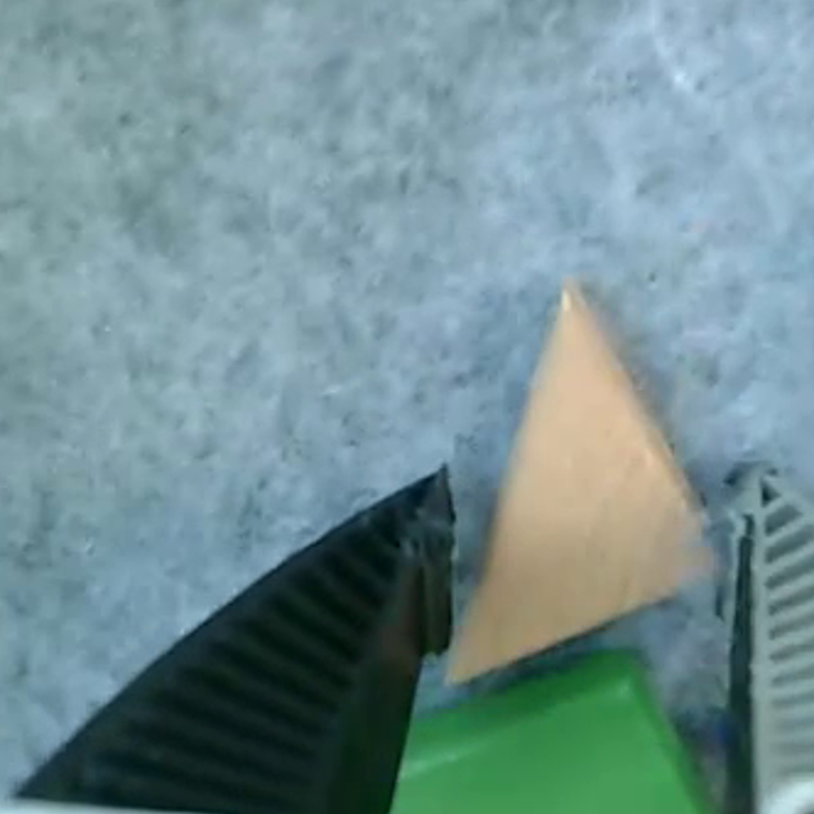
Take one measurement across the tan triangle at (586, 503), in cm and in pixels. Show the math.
True size ≈ 2.2 cm
Edges: (504, 479), (704, 539)
Apparent size = sqrt((704 - 504)^2 + (539 - 479)^2) = 209 px
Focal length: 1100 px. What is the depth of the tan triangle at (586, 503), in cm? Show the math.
Distance = focal length * true size / apparent size = 1100 * 2.2 / 209 = 11.6 cm
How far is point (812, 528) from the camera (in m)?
0.11
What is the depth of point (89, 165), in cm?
11.3
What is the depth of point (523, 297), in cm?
11.4
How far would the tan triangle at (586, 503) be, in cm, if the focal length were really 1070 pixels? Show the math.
Distance = focal length * true size / apparent size = 1070 * 2.2 / 209 = 11.3 cm
